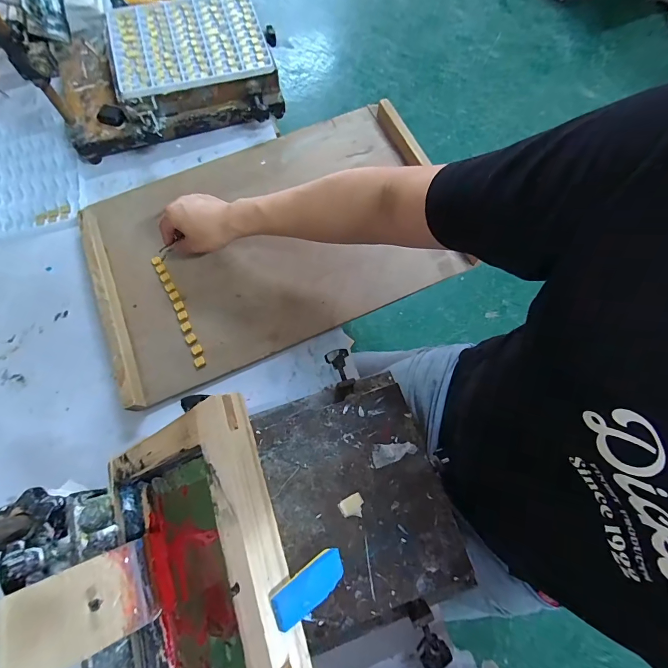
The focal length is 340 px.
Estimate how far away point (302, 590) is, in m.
0.206
